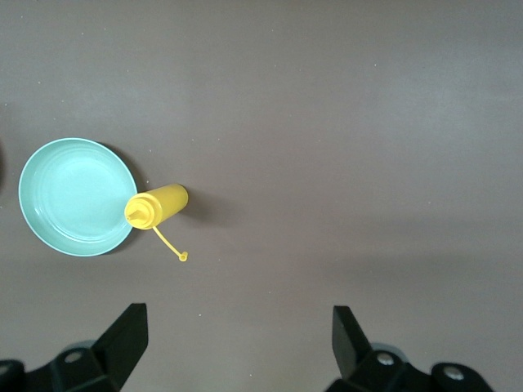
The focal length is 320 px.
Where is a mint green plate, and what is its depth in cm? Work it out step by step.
Position in the image: (77, 187)
Edge pixels: (68, 253), (84, 139)
Size in pixels = √((84 − 68)² + (253 − 139)²) = 115 px
Physical size ≈ 19.6 cm
Distance = focal length × physical size / size in pixels = 320 × 19.6 / 115 = 54.5 cm
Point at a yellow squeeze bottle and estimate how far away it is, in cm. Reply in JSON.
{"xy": [148, 208], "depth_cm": 38.5}
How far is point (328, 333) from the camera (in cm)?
57.0
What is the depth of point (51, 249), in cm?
55.8
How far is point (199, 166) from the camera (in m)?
0.527
